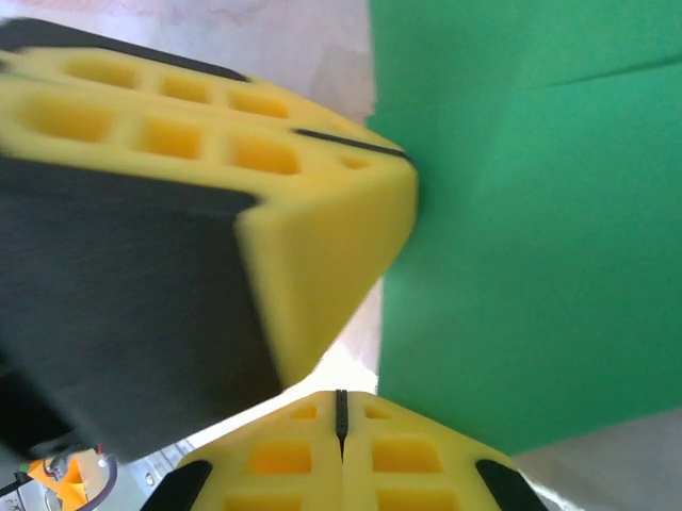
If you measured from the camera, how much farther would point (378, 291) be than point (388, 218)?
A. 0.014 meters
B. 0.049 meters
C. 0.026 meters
C

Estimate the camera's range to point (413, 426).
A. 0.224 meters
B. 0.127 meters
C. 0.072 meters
C

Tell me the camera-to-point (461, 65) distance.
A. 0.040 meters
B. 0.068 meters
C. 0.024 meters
B

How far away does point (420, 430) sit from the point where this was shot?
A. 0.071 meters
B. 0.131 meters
A

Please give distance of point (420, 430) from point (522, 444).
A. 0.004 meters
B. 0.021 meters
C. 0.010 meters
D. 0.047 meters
B

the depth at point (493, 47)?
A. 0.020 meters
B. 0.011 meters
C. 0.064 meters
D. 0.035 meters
C

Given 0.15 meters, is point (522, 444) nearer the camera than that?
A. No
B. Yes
B

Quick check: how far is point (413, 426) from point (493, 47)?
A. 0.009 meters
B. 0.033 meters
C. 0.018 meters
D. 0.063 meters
D

